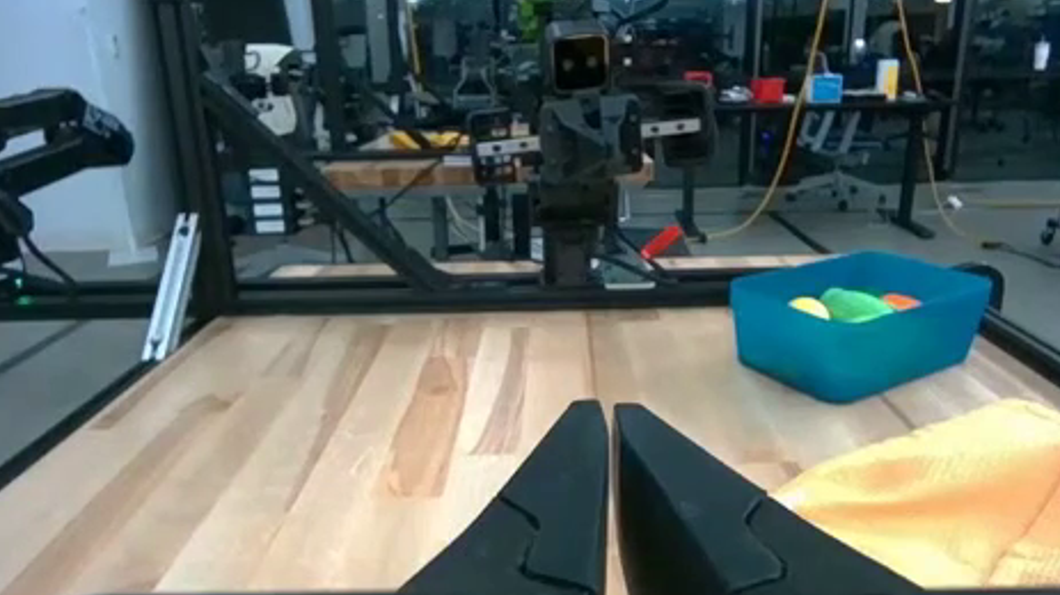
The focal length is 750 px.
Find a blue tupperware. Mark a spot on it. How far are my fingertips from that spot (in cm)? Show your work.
Where the fingertips would meet: pixel (626, 433), depth ≈ 10.9 cm
Blue tupperware: pixel (859, 355), depth ≈ 51.9 cm
Forward = object depth − fingertip depth = 51.9 − 10.9 = 41.0 cm
Right of the fingertips ≈ 20.3 cm
Down from the fingertips ≈ 1.6 cm
Total distance = √(forward² + right² + down²) = √(41.0² + 20.3² + 1.6²) = 45.8 cm
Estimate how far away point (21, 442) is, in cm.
50.5
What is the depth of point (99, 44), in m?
3.769
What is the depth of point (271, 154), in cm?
69.5
